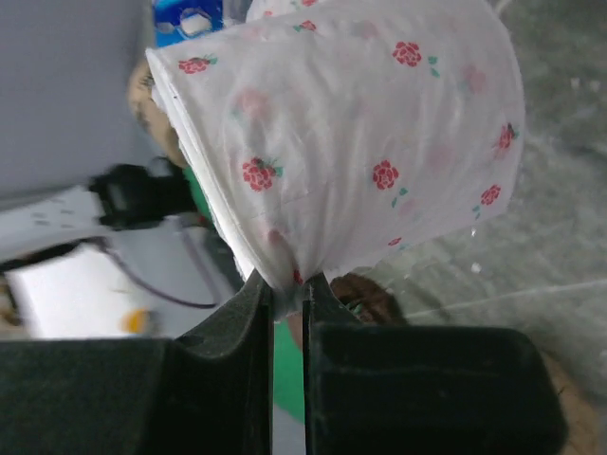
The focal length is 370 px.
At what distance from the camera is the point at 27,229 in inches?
17.29

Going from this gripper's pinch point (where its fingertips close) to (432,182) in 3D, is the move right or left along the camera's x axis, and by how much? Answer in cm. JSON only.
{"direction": "right", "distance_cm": 4.6}

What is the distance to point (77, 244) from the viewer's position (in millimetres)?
498

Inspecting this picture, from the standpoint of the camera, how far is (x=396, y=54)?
12.2cm

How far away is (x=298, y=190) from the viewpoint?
11.2cm

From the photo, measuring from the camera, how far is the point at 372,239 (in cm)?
13.4

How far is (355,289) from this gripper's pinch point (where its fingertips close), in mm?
216

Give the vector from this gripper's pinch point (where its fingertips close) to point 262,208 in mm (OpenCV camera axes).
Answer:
(-11, -22, -41)

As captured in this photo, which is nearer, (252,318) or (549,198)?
(252,318)

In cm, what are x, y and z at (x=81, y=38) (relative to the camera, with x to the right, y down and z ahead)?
(-37.6, -30.5, 60.3)

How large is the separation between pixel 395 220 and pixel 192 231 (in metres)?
0.561

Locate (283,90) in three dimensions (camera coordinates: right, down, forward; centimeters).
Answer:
(-0.8, -4.0, 11.2)

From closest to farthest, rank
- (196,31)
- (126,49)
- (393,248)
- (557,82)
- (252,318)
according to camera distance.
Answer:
(252,318), (393,248), (557,82), (196,31), (126,49)

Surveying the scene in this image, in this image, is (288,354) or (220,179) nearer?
(220,179)

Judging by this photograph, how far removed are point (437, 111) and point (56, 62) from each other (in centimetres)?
71.1

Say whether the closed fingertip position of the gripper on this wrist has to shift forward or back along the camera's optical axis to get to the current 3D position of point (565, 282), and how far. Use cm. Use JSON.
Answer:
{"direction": "forward", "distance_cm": 10.9}

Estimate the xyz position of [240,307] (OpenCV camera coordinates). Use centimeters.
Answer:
(-1.8, 2.1, 9.7)

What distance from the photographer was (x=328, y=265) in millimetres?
130

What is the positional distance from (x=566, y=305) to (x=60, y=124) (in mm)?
829

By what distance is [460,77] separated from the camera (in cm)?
12.7

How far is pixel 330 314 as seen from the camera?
91mm

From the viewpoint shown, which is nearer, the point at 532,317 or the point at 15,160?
the point at 532,317

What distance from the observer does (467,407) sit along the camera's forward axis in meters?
0.030

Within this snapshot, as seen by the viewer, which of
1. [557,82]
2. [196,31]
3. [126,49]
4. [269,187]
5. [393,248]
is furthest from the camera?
[126,49]

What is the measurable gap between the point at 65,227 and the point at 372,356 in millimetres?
524

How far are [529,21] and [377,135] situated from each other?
0.650 ft
